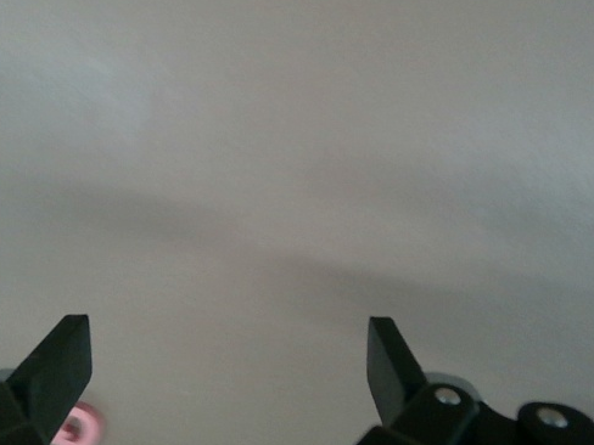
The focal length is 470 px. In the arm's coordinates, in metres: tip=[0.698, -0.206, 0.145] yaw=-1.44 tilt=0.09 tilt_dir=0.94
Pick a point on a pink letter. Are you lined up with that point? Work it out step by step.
Pink letter: pixel (74, 431)
Going straight down, the gripper lands at: (258, 251)
Offset right in the image ≈ -0.133 m
Offset up in the image ≈ -0.129 m
Image right, in the arm's axes = (cos(yaw), sin(yaw)) = (cos(-1.44), sin(-1.44)) = (0.130, -0.991)
Image up, in the arm's axes = (-sin(yaw), cos(yaw)) = (0.991, 0.130)
Move = offset right * image right + offset up * image up = -0.133 * (0.130, -0.991) + (-0.129) * (0.991, 0.130) = (-0.145, 0.115) m
Target = tip + move = (0.698, -0.206) + (-0.145, 0.115) = (0.553, -0.091) m
Length of the move = sqrt((-0.145)^2 + 0.115^2) = 0.185 m
Lined up (within 0.02 m)? 0.185 >= 0.02, so no
